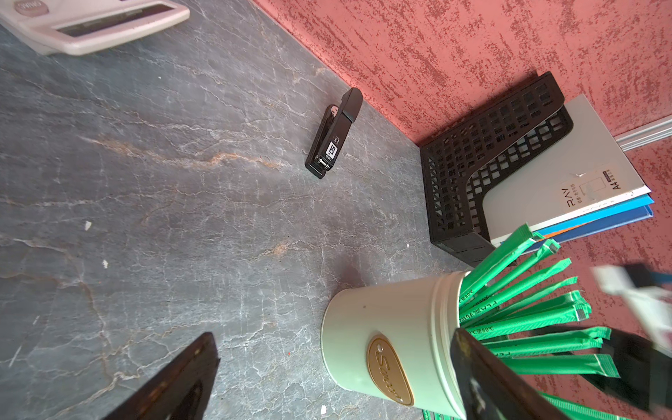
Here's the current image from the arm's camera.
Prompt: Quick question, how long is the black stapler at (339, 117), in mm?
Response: 145

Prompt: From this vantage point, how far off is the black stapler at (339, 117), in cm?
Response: 34.4

